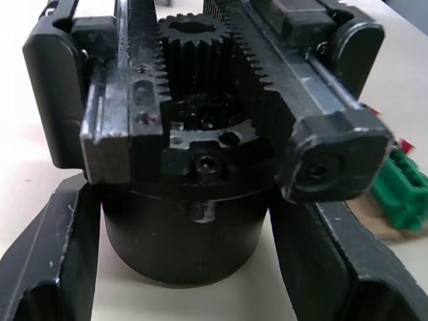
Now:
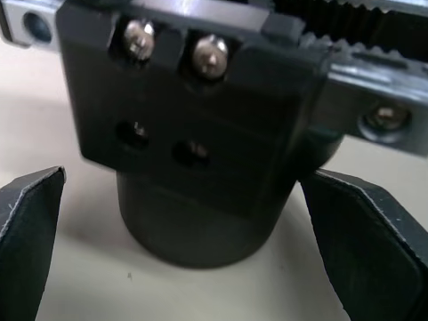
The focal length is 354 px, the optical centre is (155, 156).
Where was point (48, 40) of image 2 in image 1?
moved
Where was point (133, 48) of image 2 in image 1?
moved
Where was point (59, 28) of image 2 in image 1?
moved
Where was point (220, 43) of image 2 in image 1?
moved
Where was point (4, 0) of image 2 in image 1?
moved
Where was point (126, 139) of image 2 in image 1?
moved
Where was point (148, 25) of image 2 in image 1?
moved
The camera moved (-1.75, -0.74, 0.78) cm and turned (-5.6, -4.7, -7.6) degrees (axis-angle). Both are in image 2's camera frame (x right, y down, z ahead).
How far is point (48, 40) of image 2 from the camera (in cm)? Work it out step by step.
In image 1: it moved, so can't triangulate
Estimated depth ≈ 6.7 cm
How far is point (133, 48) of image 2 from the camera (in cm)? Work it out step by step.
In image 1: it moved, so can't triangulate
Estimated depth ≈ 5.5 cm
